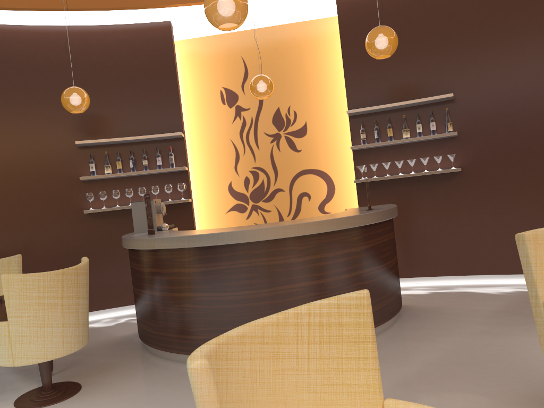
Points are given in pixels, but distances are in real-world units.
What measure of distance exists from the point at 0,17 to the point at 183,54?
2.38 metres

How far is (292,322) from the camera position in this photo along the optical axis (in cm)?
147

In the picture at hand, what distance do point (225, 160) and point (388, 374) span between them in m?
4.44

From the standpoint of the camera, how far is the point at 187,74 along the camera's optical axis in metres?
7.07

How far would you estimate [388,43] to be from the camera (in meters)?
4.23

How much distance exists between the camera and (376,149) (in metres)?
6.01

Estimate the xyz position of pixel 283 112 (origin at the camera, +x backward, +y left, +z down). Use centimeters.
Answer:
(-693, -17, -135)

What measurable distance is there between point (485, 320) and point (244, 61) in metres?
4.78

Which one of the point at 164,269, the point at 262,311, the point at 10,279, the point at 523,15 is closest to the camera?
the point at 10,279

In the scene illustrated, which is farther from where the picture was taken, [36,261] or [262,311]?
[36,261]

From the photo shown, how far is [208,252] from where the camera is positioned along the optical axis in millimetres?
3823

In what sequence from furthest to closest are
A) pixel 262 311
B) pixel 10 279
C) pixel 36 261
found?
1. pixel 36 261
2. pixel 262 311
3. pixel 10 279

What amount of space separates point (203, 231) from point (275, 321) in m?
2.65

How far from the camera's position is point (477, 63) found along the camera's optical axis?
18.2 ft

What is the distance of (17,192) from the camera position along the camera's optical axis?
5.81 metres

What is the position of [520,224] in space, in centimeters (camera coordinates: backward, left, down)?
(-545, -287, 24)

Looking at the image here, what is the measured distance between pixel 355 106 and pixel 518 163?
203cm

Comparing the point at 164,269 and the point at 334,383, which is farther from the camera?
the point at 164,269

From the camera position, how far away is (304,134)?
6910mm

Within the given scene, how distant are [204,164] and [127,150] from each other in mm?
1252

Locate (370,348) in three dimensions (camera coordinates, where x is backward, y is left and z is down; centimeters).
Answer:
(-148, -31, 45)

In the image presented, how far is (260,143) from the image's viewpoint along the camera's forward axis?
6987mm

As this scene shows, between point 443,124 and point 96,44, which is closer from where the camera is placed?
point 443,124
